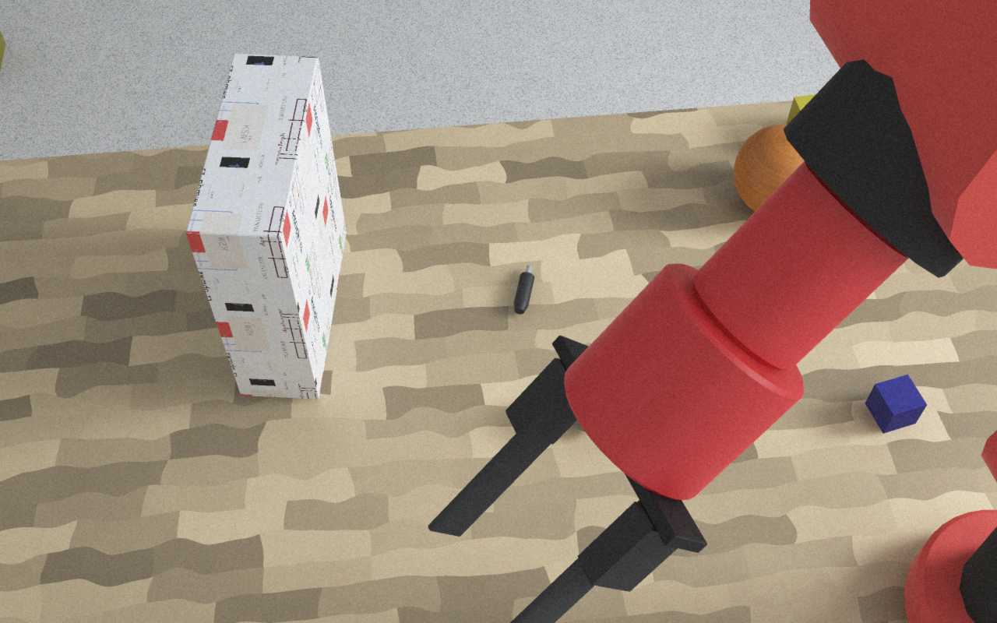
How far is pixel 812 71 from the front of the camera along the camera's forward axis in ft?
6.698

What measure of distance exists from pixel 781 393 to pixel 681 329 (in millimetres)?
44

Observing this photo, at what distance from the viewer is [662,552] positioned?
0.441 meters

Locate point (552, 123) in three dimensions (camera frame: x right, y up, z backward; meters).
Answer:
(0.050, 0.175, -1.066)

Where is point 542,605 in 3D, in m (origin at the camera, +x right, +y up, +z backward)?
(0.018, -0.118, -0.459)

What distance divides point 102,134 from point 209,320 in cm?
113.8

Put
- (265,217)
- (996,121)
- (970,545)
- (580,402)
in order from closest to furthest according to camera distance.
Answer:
(996,121), (580,402), (265,217), (970,545)

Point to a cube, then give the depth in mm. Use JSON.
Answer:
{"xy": [896, 403], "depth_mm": 860}

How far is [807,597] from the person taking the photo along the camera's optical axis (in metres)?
0.802

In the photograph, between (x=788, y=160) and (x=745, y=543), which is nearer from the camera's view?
(x=745, y=543)

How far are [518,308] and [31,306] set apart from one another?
399 mm

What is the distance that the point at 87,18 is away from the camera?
2.110 m

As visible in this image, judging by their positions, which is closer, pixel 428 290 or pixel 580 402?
pixel 580 402

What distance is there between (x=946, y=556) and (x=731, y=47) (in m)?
1.448

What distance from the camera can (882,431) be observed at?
879mm

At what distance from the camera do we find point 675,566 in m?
0.815

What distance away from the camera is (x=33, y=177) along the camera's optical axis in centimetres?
102.3

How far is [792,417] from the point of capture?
886 millimetres
